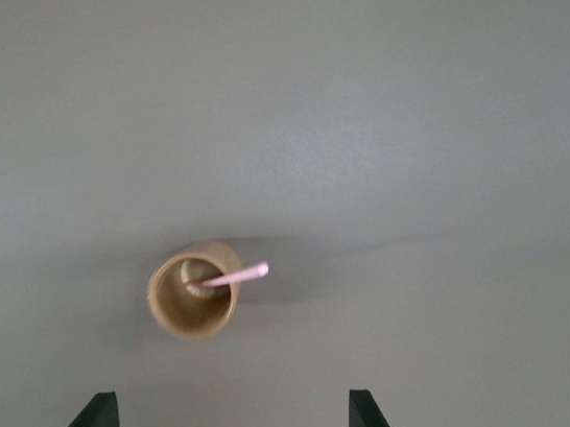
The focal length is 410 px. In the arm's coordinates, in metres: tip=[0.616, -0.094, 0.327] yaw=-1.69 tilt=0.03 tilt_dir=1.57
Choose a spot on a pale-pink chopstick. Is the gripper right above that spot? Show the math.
Pale-pink chopstick: pixel (237, 275)
Going straight down, the gripper lands at: (258, 268)
Error right in the image ≈ -0.015 m
Error up in the image ≈ 0.011 m
Image right, in the arm's axes = (cos(yaw), sin(yaw)) = (cos(-1.69), sin(-1.69)) = (-0.119, -0.993)
Image up, in the arm's axes = (-sin(yaw), cos(yaw)) = (0.993, -0.119)
Move = error right * image right + error up * image up = -0.015 * (-0.119, -0.993) + 0.011 * (0.993, -0.119) = (0.013, 0.014) m
Target = tip + move = (0.616, -0.094) + (0.013, 0.014) = (0.629, -0.080) m
Distance to move = sqrt(0.013^2 + 0.014^2) = 0.019 m
Lined up (within 0.02 m)? 0.019 < 0.02, so yes
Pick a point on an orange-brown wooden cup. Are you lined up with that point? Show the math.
Orange-brown wooden cup: pixel (192, 297)
Going straight down, the gripper lands at: (258, 268)
Error right in the image ≈ -0.077 m
Error up in the image ≈ -0.031 m
Image right, in the arm's axes = (cos(yaw), sin(yaw)) = (cos(-1.69), sin(-1.69)) = (-0.119, -0.993)
Image up, in the arm's axes = (-sin(yaw), cos(yaw)) = (0.993, -0.119)
Move = error right * image right + error up * image up = -0.077 * (-0.119, -0.993) + (-0.031) * (0.993, -0.119) = (-0.022, 0.080) m
Target = tip + move = (0.616, -0.094) + (-0.022, 0.080) = (0.594, -0.014) m
Distance to move = sqrt((-0.022)^2 + 0.080^2) = 0.083 m
Lined up (within 0.02 m)? 0.083 >= 0.02, so no
